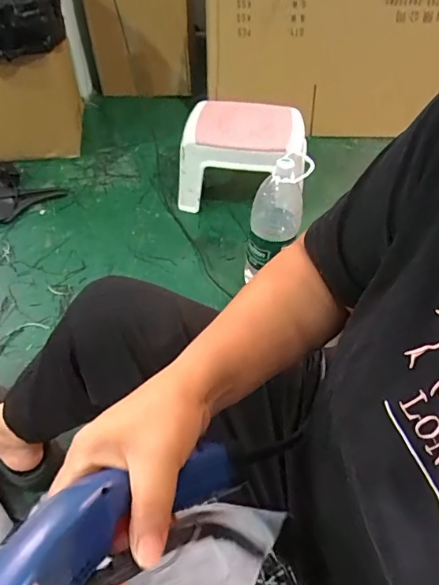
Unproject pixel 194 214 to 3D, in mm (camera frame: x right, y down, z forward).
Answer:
(-65, -204, 1190)

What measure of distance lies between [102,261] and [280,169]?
504mm

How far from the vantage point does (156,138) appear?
1.317m

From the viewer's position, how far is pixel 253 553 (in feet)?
0.988

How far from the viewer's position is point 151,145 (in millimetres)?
1325

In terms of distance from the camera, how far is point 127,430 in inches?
10.72

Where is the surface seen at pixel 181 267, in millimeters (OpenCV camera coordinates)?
(-91, -59, 1081)

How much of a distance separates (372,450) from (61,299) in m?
0.876

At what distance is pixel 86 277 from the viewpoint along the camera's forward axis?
3.449 feet

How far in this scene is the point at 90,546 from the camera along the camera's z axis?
0.774 ft

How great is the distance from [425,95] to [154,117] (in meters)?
0.807

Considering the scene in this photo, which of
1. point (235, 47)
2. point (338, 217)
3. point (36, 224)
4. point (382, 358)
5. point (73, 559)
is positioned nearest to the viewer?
point (73, 559)

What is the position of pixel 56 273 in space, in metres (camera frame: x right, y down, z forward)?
(-0.377, -0.043, 1.047)

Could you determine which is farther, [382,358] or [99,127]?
[99,127]

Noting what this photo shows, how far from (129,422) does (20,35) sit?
109.5cm

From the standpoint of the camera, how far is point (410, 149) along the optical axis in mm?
280

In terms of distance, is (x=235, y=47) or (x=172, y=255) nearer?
(x=172, y=255)

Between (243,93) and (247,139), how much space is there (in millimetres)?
272

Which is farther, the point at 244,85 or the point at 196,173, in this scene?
the point at 244,85

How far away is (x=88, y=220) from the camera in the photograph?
117.8cm

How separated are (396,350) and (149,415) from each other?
152mm

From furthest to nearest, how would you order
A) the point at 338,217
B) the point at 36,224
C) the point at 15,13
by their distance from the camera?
the point at 36,224 → the point at 15,13 → the point at 338,217

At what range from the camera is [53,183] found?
4.081 ft
